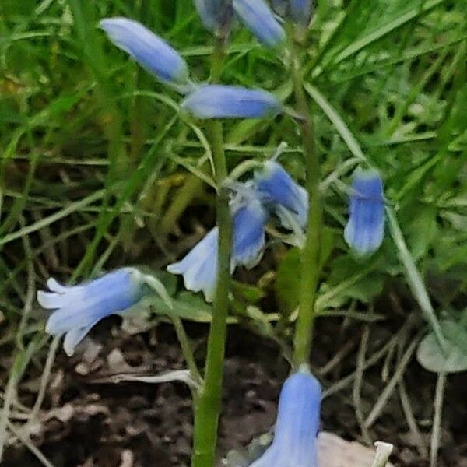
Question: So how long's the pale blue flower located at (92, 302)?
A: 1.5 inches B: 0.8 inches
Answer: B

